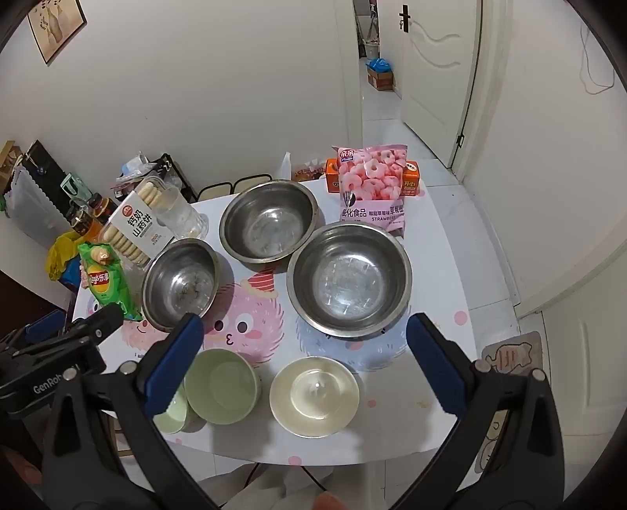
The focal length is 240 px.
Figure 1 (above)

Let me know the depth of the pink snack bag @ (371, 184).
14.6 in
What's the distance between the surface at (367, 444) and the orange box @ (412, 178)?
18.1 in
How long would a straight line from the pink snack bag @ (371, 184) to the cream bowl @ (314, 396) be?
13.4 in
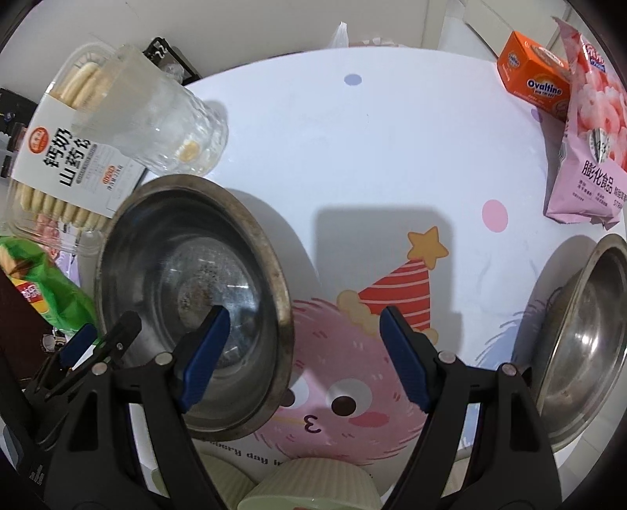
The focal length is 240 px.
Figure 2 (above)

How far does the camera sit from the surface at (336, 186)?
6.4 in
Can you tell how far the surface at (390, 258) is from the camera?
5.9 in
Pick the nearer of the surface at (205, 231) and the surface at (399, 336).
The surface at (399, 336)
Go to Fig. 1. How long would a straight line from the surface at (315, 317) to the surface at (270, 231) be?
8.0 in
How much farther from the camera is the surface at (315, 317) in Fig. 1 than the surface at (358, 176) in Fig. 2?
7.0 in
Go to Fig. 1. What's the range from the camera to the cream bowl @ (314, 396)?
12.0 in
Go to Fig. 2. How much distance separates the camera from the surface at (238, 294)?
6.7 in
